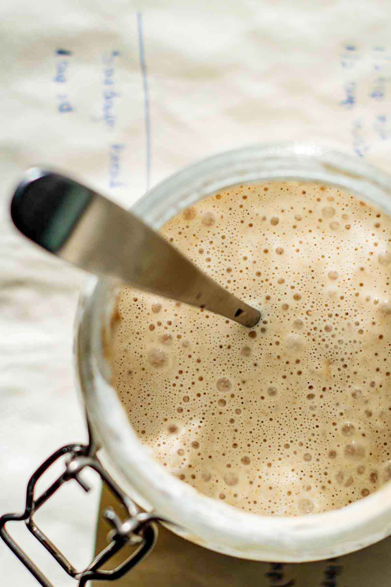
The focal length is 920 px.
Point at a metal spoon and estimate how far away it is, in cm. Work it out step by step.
Location: (114, 243)
Edge pixels: (16, 189), (256, 321)
Apparent size = sqrt((256 - 16)**2 + (321 - 189)**2) = 274 px
Actual size ~ 6.8 cm
Depth = focal length * actual size / apparent size = 920 * 6.8 / 274 = 22.8 cm
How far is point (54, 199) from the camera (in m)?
0.218
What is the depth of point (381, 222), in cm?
33.7
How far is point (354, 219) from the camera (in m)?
0.338
